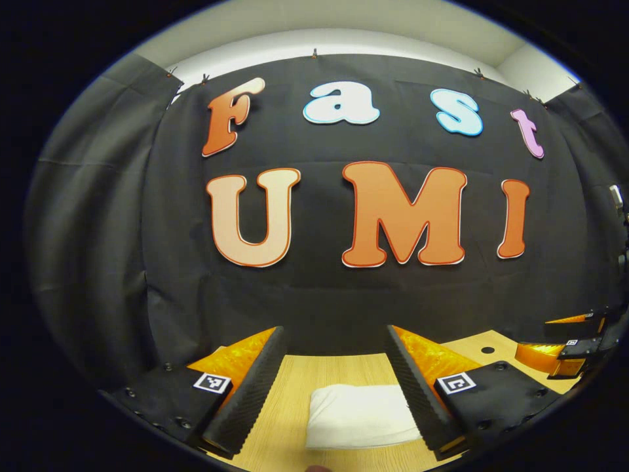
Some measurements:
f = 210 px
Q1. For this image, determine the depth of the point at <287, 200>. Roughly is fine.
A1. 56 cm.

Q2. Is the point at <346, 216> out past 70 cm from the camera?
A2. Nope.

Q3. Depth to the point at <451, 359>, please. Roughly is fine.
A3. 8 cm.

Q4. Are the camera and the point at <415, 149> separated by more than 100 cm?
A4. Nope.

